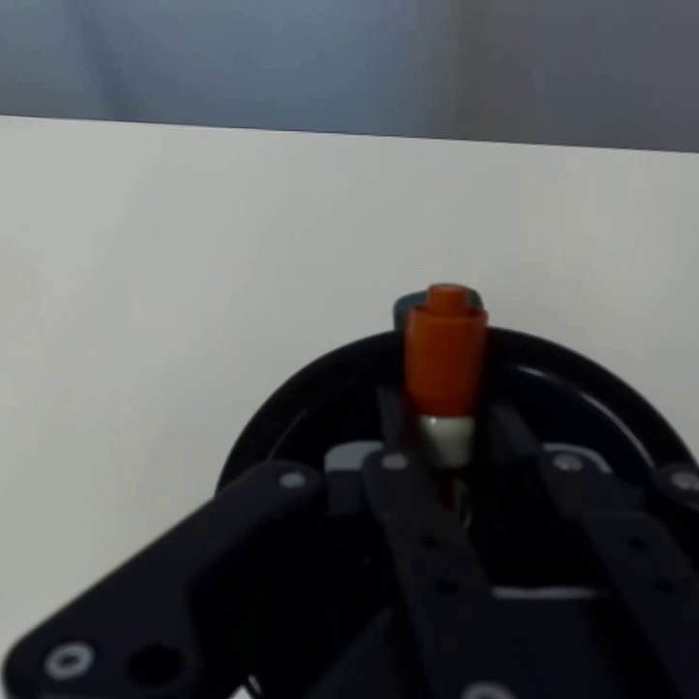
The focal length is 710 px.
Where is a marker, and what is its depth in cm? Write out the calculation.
Location: (447, 360)
Edge pixels: (445, 284), (445, 468)
Size in pixels = 468 − 284 = 184 px
Actual size ≈ 4.0 cm
Distance = focal length × actual size ÷ size in pixels = 710 × 4.0 ÷ 184 = 15.4 cm
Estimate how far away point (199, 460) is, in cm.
26.6
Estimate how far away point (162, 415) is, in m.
0.28
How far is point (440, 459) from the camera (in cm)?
15.6
